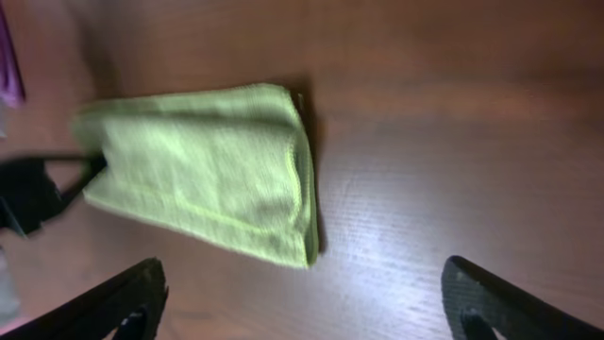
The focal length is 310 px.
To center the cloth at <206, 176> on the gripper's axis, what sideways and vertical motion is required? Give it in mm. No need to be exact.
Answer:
Go 74 mm left and 34 mm down.
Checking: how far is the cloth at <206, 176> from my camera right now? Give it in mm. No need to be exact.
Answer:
Looks like 241 mm.
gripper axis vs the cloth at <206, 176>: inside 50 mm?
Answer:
Nope
